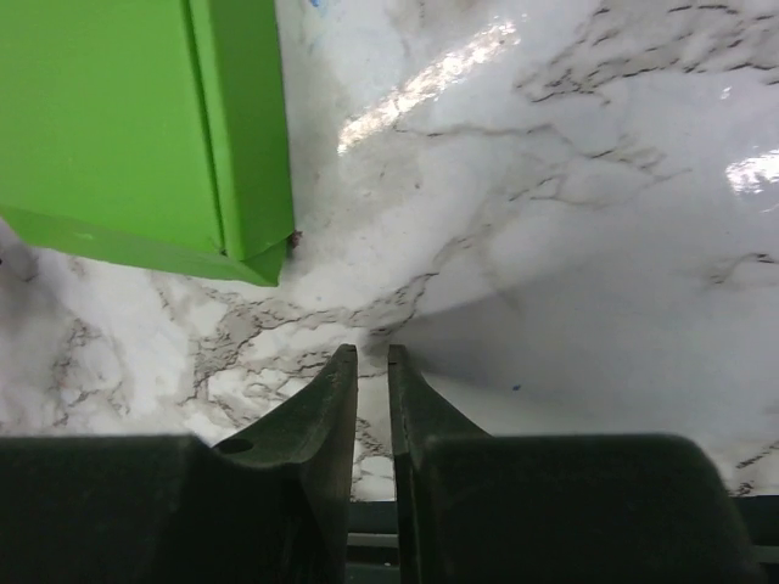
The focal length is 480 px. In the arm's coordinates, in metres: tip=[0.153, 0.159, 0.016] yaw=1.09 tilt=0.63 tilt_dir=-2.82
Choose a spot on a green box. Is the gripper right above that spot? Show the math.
Green box: at (144, 157)
Spot straight below the gripper: (382, 348)
Offset right in the picture ≈ -0.057 m
Offset up in the picture ≈ 0.061 m
Picture right, in the arm's axes = (cos(yaw), sin(yaw)) = (cos(1.09), sin(1.09)) = (0.462, 0.887)
Picture up, in the arm's axes = (-sin(yaw), cos(yaw)) = (-0.887, 0.462)
Move = offset right * picture right + offset up * picture up = -0.057 * (0.462, 0.887) + 0.061 * (-0.887, 0.462) = (-0.080, -0.022) m
Goal = tip + move = (0.153, 0.159) + (-0.080, -0.022) = (0.073, 0.137) m
Length of the move = sqrt((-0.080)^2 + (-0.022)^2) = 0.083 m
Lined up (within 0.02 m)? 0.083 >= 0.02, so no
